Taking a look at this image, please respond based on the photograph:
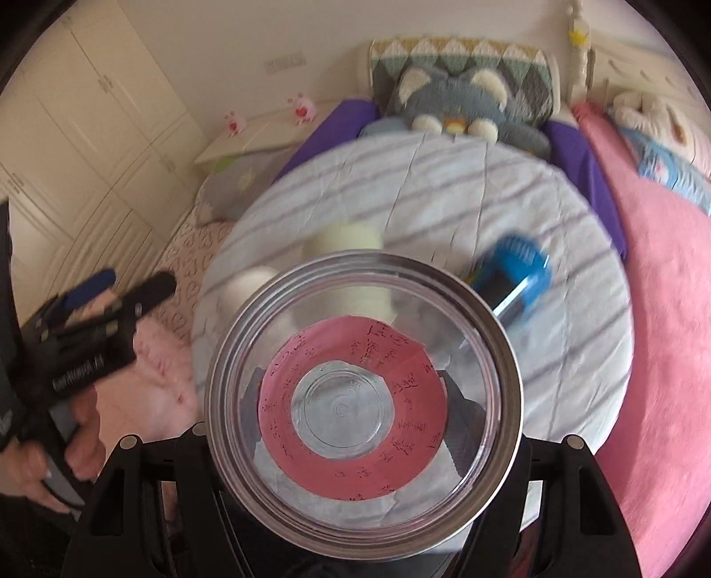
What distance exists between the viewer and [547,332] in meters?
0.204

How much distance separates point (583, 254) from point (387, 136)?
1.163 feet

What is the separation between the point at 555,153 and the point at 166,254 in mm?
1702

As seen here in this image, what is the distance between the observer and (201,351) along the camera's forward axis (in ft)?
0.994

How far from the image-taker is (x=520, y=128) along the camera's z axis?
0.563 meters

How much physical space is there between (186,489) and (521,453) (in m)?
0.091

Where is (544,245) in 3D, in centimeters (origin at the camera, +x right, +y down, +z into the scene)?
(21.2, -6.7, 24.2)

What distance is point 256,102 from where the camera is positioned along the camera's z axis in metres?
1.206

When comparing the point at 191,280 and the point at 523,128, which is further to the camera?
the point at 191,280

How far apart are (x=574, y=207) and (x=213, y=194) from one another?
4.327 ft

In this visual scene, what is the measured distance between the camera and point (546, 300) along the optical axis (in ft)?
0.711

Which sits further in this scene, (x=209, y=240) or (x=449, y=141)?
(x=209, y=240)

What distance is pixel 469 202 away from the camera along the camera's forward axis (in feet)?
0.968

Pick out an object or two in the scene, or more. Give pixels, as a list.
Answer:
- pink label [361, 408]

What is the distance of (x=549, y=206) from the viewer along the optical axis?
25.9 cm

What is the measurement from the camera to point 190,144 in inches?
58.00

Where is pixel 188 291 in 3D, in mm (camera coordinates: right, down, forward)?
(-682, -59, 1012)

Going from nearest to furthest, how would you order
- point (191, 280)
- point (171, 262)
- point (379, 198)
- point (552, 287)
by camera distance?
point (552, 287)
point (379, 198)
point (191, 280)
point (171, 262)
